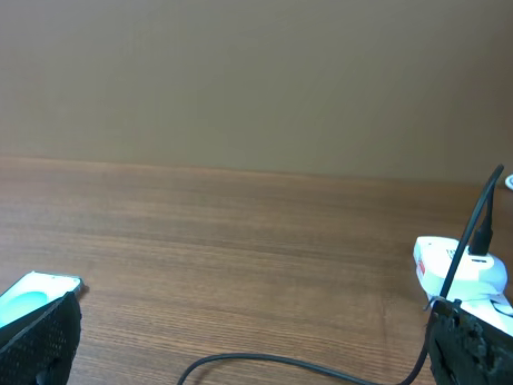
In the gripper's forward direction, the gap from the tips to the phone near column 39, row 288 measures 210 mm.
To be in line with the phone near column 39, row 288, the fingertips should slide 217 mm to the left.
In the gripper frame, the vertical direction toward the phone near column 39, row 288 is down.
